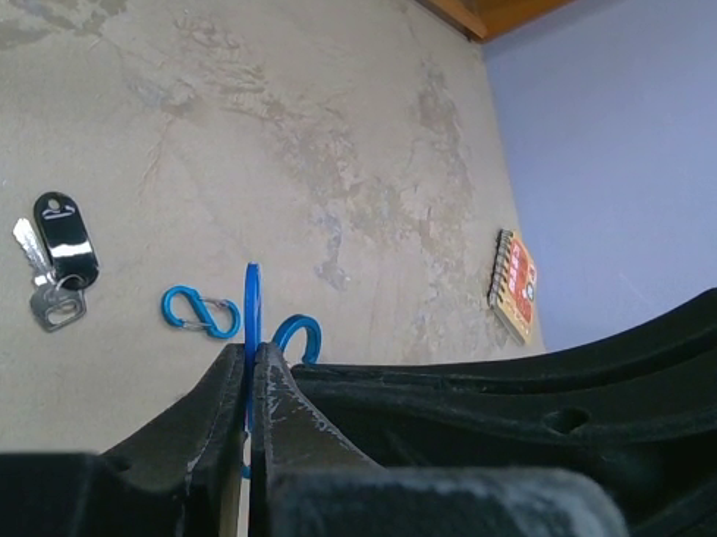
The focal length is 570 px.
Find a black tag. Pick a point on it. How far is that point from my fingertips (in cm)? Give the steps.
Where the fingertips would meet: pixel (251, 356), depth ≈ 14.8 cm
Black tag: pixel (68, 247), depth ≈ 27.1 cm
Ahead = object depth - fingertip depth = 27.1 - 14.8 = 12.3 cm
Right of the fingertips ≈ -9.4 cm
Down from the fingertips ≈ -3.1 cm
Total distance = √(ahead² + right² + down²) = √(12.3² + (-9.4)² + (-3.1)²) = 15.8 cm
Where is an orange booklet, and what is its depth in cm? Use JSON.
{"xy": [512, 298], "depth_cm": 58.9}
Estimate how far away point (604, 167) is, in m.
0.627
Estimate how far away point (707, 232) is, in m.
0.564
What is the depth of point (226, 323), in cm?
33.5
